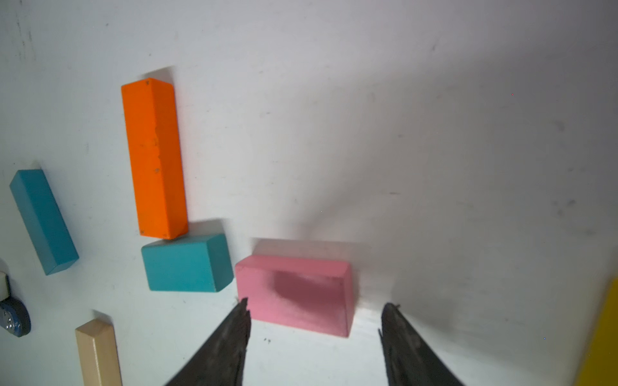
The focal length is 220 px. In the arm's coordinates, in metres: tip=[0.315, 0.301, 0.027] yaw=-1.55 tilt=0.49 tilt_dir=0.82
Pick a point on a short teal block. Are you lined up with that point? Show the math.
Short teal block: pixel (187, 263)
Spot straight below the gripper: (324, 310)
Error right in the picture ≈ -0.082 m
Error up in the picture ≈ 0.008 m
Picture right, in the arm's axes = (cos(yaw), sin(yaw)) = (cos(-1.55), sin(-1.55)) = (0.021, -1.000)
Picture up, in the arm's axes = (-sin(yaw), cos(yaw)) = (1.000, 0.021)
Move = error right × picture right + error up × picture up = -0.082 × (0.021, -1.000) + 0.008 × (1.000, 0.021) = (0.006, 0.082) m
Goal = tip + move = (0.315, 0.301) + (0.006, 0.082) = (0.321, 0.383) m
Distance to move = √(0.006² + 0.082²) = 0.082 m
Lined up (within 0.02 m)? 0.082 ≥ 0.02, so no
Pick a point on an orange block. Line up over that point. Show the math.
Orange block: pixel (149, 102)
Spot straight below the gripper: (324, 310)
Error right in the picture ≈ -0.101 m
Error up in the picture ≈ 0.092 m
Picture right, in the arm's axes = (cos(yaw), sin(yaw)) = (cos(-1.55), sin(-1.55)) = (0.021, -1.000)
Picture up, in the arm's axes = (-sin(yaw), cos(yaw)) = (1.000, 0.021)
Move = error right × picture right + error up × picture up = -0.101 × (0.021, -1.000) + 0.092 × (1.000, 0.021) = (0.090, 0.103) m
Goal = tip + move = (0.315, 0.301) + (0.090, 0.103) = (0.405, 0.404) m
Distance to move = √(0.090² + 0.103²) = 0.137 m
Lined up before the move (within 0.02 m)? 0.137 ≥ 0.02, so no
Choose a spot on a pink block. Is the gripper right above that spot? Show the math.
Pink block: pixel (299, 292)
Spot straight below the gripper: (324, 310)
Error right in the picture ≈ -0.012 m
Error up in the picture ≈ 0.005 m
Picture right, in the arm's axes = (cos(yaw), sin(yaw)) = (cos(-1.55), sin(-1.55)) = (0.021, -1.000)
Picture up, in the arm's axes = (-sin(yaw), cos(yaw)) = (1.000, 0.021)
Move = error right × picture right + error up × picture up = -0.012 × (0.021, -1.000) + 0.005 × (1.000, 0.021) = (0.005, 0.012) m
Goal = tip + move = (0.315, 0.301) + (0.005, 0.012) = (0.320, 0.313) m
Distance to move = √(0.005² + 0.012²) = 0.013 m
Lined up (within 0.02 m)? 0.013 < 0.02, so yes
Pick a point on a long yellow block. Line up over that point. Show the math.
Long yellow block: pixel (95, 335)
Spot straight below the gripper: (324, 310)
Error right in the picture ≈ -0.198 m
Error up in the picture ≈ -0.072 m
Picture right, in the arm's axes = (cos(yaw), sin(yaw)) = (cos(-1.55), sin(-1.55)) = (0.021, -1.000)
Picture up, in the arm's axes = (-sin(yaw), cos(yaw)) = (1.000, 0.021)
Move = error right × picture right + error up × picture up = -0.198 × (0.021, -1.000) + (-0.072) × (1.000, 0.021) = (-0.076, 0.196) m
Goal = tip + move = (0.315, 0.301) + (-0.076, 0.196) = (0.239, 0.497) m
Distance to move = √((-0.076)² + 0.196²) = 0.210 m
Lined up before the move (within 0.02 m)? 0.210 ≥ 0.02, so no
